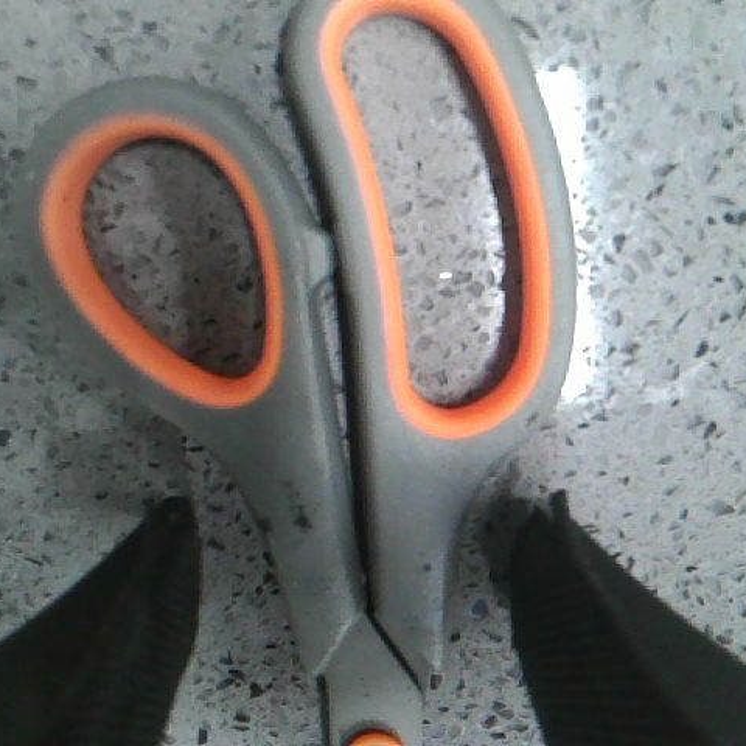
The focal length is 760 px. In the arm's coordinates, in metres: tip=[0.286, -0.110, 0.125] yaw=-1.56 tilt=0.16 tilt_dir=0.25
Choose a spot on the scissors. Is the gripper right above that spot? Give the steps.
Scissors: at (366, 610)
Going straight down, the gripper lands at: (362, 560)
Offset right in the image ≈ 0.001 m
Offset up in the image ≈ -0.008 m
Image right, in the arm's axes = (cos(yaw), sin(yaw)) = (cos(-1.56), sin(-1.56)) = (0.011, -1.000)
Image up, in the arm's axes = (-sin(yaw), cos(yaw)) = (1.000, 0.011)
Move = offset right × image right + offset up × image up = 0.001 × (0.011, -1.000) + (-0.008) × (1.000, 0.011) = (-0.008, -0.001) m
Target = tip + move = (0.286, -0.110) + (-0.008, -0.001) = (0.278, -0.111) m
Length of the move = √((-0.008)² + (-0.001)²) = 0.008 m
Lined up (within 0.02 m)? 0.008 < 0.02, so yes
